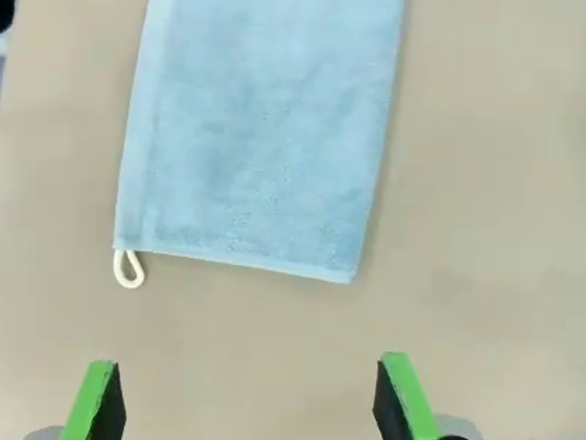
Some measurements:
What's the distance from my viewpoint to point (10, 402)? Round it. 0.35 m
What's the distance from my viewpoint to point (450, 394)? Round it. 0.35 m
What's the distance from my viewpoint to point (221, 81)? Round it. 0.34 m
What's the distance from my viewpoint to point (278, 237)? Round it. 0.35 m
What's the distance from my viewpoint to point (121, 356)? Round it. 0.35 m
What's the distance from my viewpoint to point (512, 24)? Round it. 0.34 m
